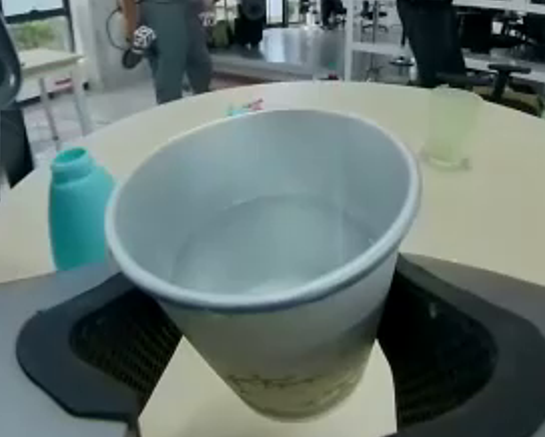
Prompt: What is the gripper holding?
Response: It is holding a paper cup between its two black fingers.

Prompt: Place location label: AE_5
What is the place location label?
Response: AE_5

Prompt: Need depth of the paper cup at <261, 209> from the camera.
Response: 10.5 cm

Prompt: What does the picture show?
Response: A gripper's view of a paper cup above a round, pale table, with a teal bottle and a pale green cup on the table and people standing in a room behind.

